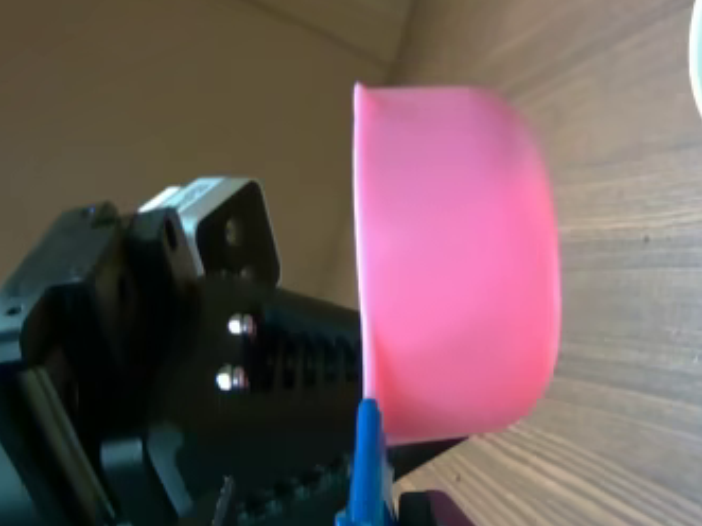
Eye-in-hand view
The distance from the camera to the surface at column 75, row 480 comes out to 13 centimetres.
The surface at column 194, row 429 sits 13 centimetres from the camera.
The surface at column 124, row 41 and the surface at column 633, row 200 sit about 65 centimetres from each other.
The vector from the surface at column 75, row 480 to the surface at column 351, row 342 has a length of 7 centimetres.
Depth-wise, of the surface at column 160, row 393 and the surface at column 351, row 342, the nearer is the surface at column 160, row 393.
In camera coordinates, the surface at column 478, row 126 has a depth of 12 centimetres.
